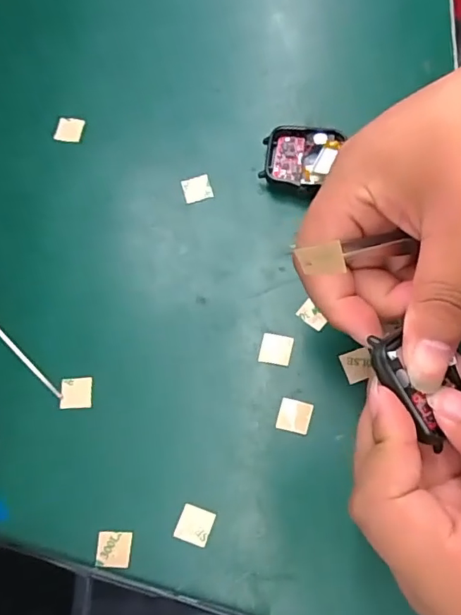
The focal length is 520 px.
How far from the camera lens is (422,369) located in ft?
0.608

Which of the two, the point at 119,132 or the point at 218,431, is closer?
the point at 218,431

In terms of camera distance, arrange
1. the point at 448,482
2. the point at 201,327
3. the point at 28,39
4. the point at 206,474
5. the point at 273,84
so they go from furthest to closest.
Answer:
the point at 28,39 > the point at 273,84 > the point at 201,327 > the point at 206,474 > the point at 448,482

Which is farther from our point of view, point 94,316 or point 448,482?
point 94,316

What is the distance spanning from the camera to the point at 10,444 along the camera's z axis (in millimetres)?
256

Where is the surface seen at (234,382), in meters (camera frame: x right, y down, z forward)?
(0.002, 0.038, 0.255)

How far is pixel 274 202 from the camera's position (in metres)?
0.296

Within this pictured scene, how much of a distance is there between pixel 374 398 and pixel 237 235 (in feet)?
0.451

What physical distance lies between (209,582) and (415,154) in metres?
0.193

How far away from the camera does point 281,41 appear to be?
34.2 cm

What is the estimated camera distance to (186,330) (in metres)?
0.271

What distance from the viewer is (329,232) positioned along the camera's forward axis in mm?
203

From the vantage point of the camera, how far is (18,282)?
29.0 centimetres

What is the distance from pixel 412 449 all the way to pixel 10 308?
0.214m

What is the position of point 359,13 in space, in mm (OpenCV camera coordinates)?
(82, -180, 342)

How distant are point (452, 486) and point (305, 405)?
80mm

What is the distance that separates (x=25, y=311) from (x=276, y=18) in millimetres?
236

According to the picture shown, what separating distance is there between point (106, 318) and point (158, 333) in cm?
2.8

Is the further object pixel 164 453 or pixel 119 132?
pixel 119 132

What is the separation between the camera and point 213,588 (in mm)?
218

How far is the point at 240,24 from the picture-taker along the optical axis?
0.349m

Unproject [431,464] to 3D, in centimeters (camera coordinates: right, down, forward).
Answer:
(8.0, 6.3, 19.6)

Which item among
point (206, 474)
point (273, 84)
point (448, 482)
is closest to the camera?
point (448, 482)
